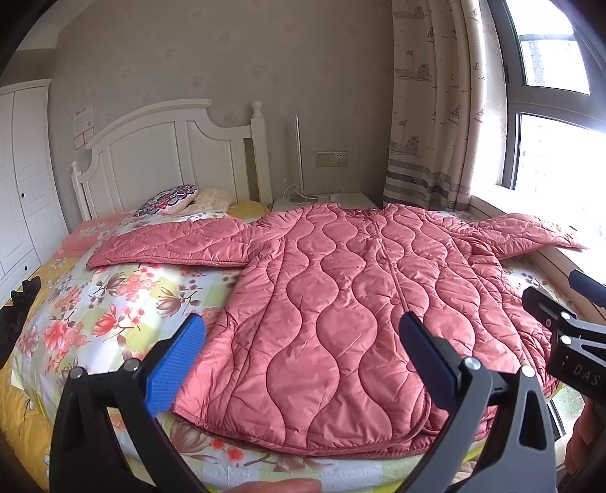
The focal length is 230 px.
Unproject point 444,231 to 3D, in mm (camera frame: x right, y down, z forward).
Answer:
(369, -49, 520)

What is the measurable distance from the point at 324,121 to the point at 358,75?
36.6cm

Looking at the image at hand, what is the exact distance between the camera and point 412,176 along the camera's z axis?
100.2 cm

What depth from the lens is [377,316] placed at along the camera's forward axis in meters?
0.304

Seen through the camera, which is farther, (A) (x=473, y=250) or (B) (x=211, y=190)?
(B) (x=211, y=190)

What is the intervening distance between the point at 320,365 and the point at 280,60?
143.1 cm

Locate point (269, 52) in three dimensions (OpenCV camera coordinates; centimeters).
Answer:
(-18.6, -112.6, 97.1)

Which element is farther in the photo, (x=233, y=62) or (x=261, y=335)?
(x=233, y=62)

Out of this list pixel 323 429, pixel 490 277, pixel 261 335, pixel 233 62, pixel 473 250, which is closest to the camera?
pixel 323 429

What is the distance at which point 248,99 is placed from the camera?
1.106 meters

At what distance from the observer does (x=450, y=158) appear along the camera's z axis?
2.359 feet

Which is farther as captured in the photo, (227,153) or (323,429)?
(227,153)

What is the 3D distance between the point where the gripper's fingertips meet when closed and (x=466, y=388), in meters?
0.096

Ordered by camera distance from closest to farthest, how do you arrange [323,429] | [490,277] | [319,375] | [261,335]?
[323,429]
[319,375]
[261,335]
[490,277]

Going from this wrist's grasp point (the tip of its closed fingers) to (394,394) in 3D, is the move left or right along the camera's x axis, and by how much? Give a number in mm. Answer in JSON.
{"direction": "right", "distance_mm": 97}

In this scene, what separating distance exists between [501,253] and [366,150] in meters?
1.085

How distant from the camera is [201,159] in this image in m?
1.222

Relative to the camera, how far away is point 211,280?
43.5 cm

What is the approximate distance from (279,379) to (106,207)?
185.7 cm

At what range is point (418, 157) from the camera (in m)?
0.957

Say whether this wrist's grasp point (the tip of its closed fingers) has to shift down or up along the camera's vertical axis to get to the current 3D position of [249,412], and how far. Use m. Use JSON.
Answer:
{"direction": "down", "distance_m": 0.130}

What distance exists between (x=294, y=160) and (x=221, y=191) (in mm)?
465

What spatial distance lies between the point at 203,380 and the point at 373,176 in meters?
1.415

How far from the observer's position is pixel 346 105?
3.773ft

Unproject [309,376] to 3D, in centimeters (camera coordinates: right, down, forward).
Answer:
(0.9, 13.9, 23.1)

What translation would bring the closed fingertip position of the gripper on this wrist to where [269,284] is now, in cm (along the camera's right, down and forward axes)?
(-5.3, 2.1, 24.8)

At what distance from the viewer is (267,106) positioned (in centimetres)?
113.5
